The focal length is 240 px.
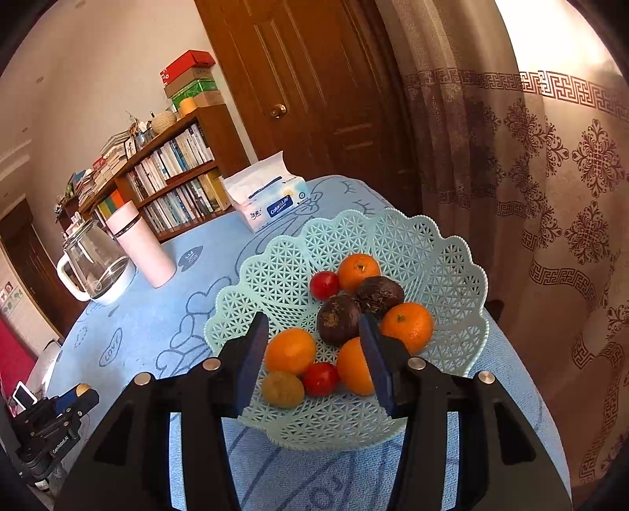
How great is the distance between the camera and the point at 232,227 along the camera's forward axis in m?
0.477

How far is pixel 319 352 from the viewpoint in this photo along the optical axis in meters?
0.194

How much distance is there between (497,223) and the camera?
2.059ft

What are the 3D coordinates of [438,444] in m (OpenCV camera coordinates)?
(0.032, 0.047, 0.041)

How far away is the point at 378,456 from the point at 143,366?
29.4 centimetres

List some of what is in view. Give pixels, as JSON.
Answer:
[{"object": "patterned curtain", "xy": [550, 196]}]

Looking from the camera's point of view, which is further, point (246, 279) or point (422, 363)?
point (246, 279)

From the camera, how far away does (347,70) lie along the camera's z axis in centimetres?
84.1

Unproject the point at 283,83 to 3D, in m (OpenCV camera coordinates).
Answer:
(-0.136, -0.818, 0.920)

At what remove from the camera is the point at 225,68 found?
882 millimetres

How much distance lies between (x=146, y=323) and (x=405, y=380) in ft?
1.271

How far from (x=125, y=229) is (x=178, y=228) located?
1.125 metres

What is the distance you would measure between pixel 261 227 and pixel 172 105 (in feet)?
3.657

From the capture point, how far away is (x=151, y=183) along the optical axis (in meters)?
1.176

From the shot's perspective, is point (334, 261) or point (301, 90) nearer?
point (334, 261)

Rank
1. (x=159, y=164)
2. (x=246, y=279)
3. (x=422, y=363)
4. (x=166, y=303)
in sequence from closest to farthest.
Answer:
(x=422, y=363) → (x=246, y=279) → (x=166, y=303) → (x=159, y=164)

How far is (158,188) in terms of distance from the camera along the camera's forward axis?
3.903ft

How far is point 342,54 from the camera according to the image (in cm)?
79.3
